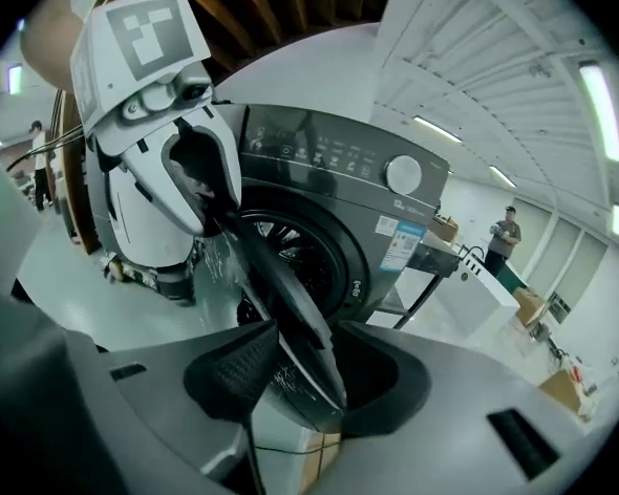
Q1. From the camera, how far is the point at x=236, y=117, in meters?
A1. 0.230

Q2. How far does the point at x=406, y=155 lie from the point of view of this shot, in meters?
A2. 0.238

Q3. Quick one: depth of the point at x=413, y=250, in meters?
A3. 0.326

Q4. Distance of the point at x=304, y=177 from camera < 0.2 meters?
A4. no

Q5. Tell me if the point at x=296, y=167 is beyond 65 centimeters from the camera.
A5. no

